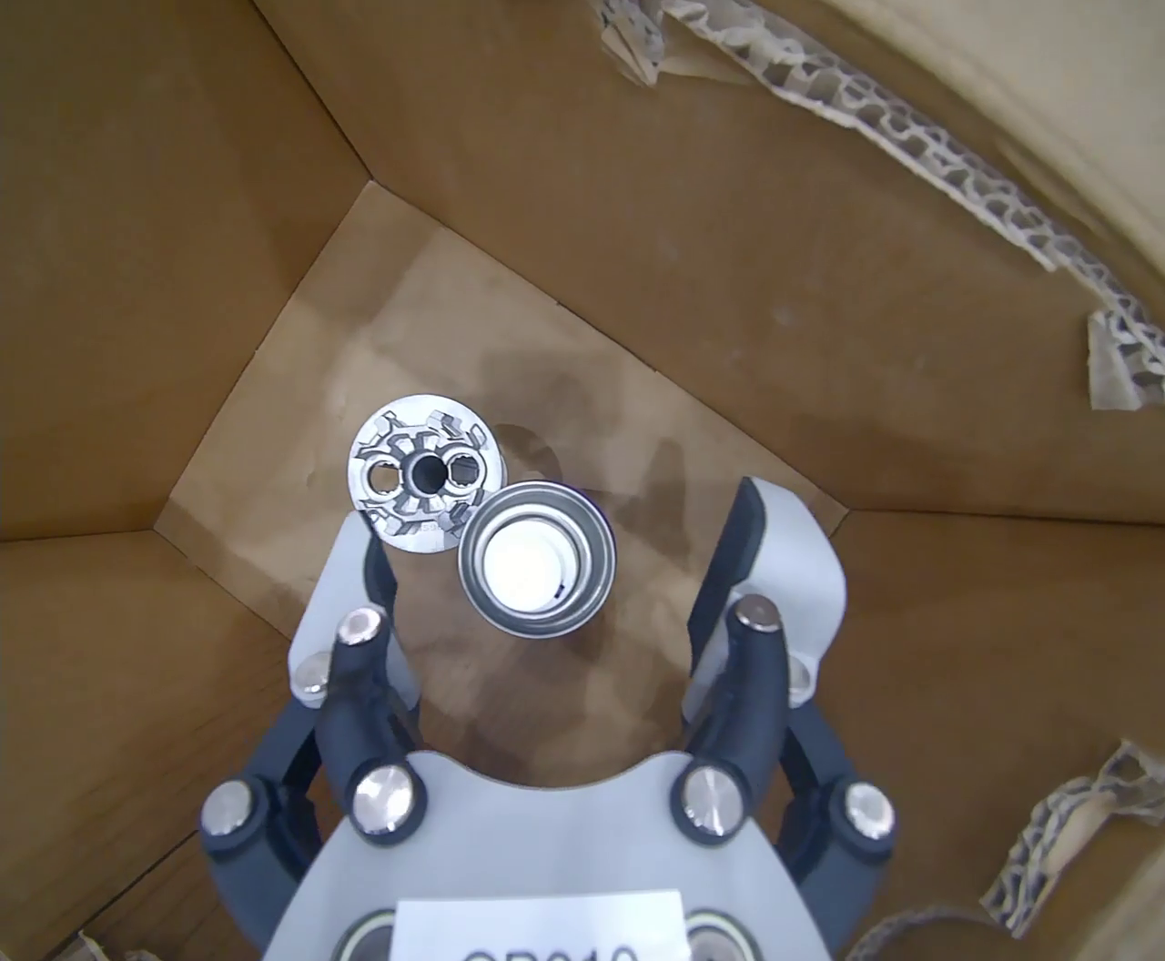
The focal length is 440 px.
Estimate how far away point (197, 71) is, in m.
0.13
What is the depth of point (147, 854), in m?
0.11
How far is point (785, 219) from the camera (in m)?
0.08
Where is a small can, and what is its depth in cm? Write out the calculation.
Location: (535, 555)
Edge pixels: (482, 615), (594, 504)
Apparent size = sqrt((594 - 482)^2 + (615 - 504)^2) = 158 px
Physical size ≈ 4.0 cm
Distance from the camera = focal length * physical size / apparent size = 440 * 4.0 / 158 = 11.1 cm
